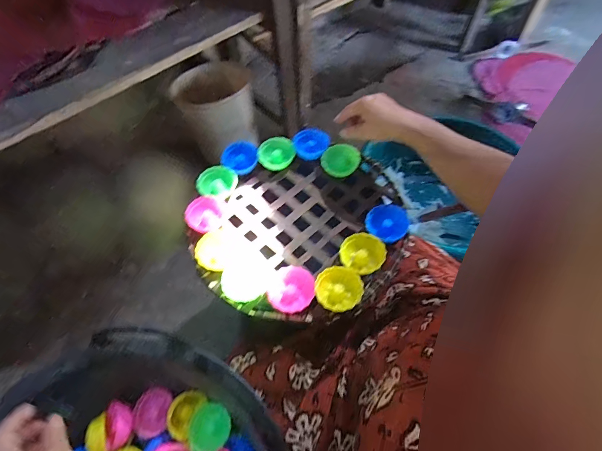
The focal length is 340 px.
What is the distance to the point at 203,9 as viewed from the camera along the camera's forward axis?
748mm

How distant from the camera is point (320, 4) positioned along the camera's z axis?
113.1 centimetres

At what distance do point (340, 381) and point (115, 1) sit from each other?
858 mm

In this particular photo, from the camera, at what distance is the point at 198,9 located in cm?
73.9

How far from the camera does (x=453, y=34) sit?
1.341 meters

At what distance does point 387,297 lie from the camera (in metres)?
0.608

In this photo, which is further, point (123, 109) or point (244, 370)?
point (123, 109)

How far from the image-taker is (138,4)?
0.717m

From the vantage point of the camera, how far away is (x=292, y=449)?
1.614 feet

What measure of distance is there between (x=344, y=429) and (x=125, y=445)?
31.8 cm

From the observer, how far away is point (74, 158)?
96.2 cm

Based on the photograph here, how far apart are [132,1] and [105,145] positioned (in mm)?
425

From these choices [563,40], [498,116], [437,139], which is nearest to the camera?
[437,139]

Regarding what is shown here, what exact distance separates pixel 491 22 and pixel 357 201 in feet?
4.239

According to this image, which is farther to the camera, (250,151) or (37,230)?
(37,230)

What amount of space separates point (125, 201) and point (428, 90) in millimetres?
1161

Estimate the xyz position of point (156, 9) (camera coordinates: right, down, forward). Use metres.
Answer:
(-0.310, -0.465, 0.727)

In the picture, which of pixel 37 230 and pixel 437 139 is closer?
pixel 437 139

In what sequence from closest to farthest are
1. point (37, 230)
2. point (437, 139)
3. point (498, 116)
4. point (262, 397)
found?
1. point (437, 139)
2. point (262, 397)
3. point (37, 230)
4. point (498, 116)

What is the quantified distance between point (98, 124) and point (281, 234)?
0.752 meters

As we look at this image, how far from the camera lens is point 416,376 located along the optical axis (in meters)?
0.317

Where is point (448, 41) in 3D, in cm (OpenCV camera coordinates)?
(60.3, -75.2, 138.7)

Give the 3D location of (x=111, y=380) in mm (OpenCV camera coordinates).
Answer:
(-270, 222, 485)
